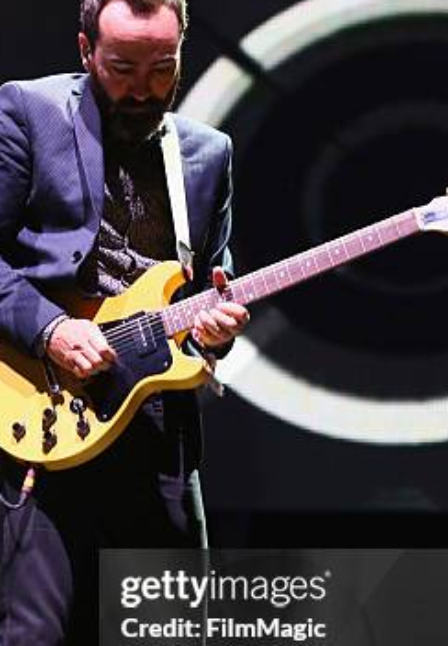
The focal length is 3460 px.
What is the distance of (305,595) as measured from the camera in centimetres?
907

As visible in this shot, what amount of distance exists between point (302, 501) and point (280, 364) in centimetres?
43

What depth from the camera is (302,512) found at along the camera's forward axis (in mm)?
9205

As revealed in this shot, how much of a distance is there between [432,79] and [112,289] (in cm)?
330

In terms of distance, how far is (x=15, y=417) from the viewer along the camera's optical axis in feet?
20.5

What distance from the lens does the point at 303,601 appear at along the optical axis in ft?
29.8

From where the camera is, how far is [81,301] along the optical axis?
21.0 feet

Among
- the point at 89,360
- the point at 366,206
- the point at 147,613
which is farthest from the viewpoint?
the point at 366,206

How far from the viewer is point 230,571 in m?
9.11

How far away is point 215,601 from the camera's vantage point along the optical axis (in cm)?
907

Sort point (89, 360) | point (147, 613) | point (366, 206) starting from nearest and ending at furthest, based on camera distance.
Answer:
point (89, 360)
point (147, 613)
point (366, 206)

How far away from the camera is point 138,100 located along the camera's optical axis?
21.1ft

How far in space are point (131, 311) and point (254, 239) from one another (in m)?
3.21

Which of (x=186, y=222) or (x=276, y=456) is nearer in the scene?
(x=186, y=222)

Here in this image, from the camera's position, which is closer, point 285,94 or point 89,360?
point 89,360

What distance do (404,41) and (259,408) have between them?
1.12 m

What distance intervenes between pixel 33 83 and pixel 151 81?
0.29m

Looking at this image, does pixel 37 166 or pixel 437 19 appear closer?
pixel 37 166

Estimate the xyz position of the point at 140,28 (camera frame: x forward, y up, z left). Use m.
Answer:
(6.35, 0.54, 0.15)

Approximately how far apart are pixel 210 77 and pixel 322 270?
273cm

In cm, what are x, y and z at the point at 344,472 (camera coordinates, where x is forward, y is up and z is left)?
(920, -40, -32)

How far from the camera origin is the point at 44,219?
6433 millimetres

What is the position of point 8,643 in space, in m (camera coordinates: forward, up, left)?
(5.95, -0.55, 0.37)
